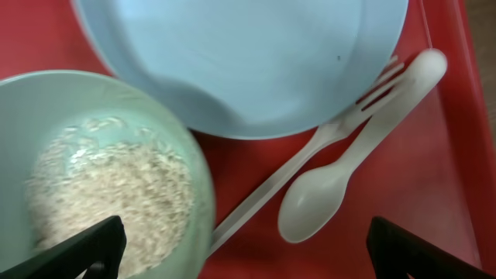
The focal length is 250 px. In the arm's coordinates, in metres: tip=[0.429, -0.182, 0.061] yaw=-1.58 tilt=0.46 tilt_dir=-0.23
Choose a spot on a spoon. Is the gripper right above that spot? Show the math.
Spoon: at (312, 201)
Spot straight below the gripper: (235, 192)
Error right in the picture ≈ 0.048 m
Error up in the picture ≈ -0.004 m
Picture right, in the arm's axes = (cos(yaw), sin(yaw)) = (cos(-1.58), sin(-1.58)) = (-0.009, -1.000)
Picture up, in the arm's axes = (-sin(yaw), cos(yaw)) = (1.000, -0.009)
Move = error right × picture right + error up × picture up = 0.048 × (-0.009, -1.000) + (-0.004) × (1.000, -0.009) = (-0.004, -0.048) m
New position = tip + move = (0.429, -0.182) + (-0.004, -0.048) = (0.425, -0.230) m
Distance to move = √((-0.004)² + (-0.048)²) = 0.048 m
Lined up (within 0.02 m)? 0.048 ≥ 0.02, so no
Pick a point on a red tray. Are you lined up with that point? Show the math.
Red tray: at (422, 183)
Spot straight below the gripper: (235, 192)
Error right in the picture ≈ 0.133 m
Error up in the picture ≈ 0.004 m
Picture right, in the arm's axes = (cos(yaw), sin(yaw)) = (cos(-1.58), sin(-1.58)) = (-0.009, -1.000)
Picture up, in the arm's axes = (-sin(yaw), cos(yaw)) = (1.000, -0.009)
Move = error right × picture right + error up × picture up = 0.133 × (-0.009, -1.000) + 0.004 × (1.000, -0.009) = (0.003, -0.133) m
New position = tip + move = (0.429, -0.182) + (0.003, -0.133) = (0.432, -0.315) m
Distance to move = √(0.003² + (-0.133)²) = 0.133 m
Lined up (within 0.02 m)? 0.133 ≥ 0.02, so no
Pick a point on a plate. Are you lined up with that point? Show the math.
Plate: at (256, 66)
Spot straight below the gripper: (235, 192)
Error right in the picture ≈ 0.011 m
Error up in the picture ≈ 0.079 m
Picture right, in the arm's axes = (cos(yaw), sin(yaw)) = (cos(-1.58), sin(-1.58)) = (-0.009, -1.000)
Picture up, in the arm's axes = (-sin(yaw), cos(yaw)) = (1.000, -0.009)
Move = error right × picture right + error up × picture up = 0.011 × (-0.009, -1.000) + 0.079 × (1.000, -0.009) = (0.079, -0.012) m
New position = tip + move = (0.429, -0.182) + (0.079, -0.012) = (0.508, -0.194) m
Distance to move = √(0.079² + (-0.012)²) = 0.080 m
Lined up (within 0.02 m)? 0.080 ≥ 0.02, so no
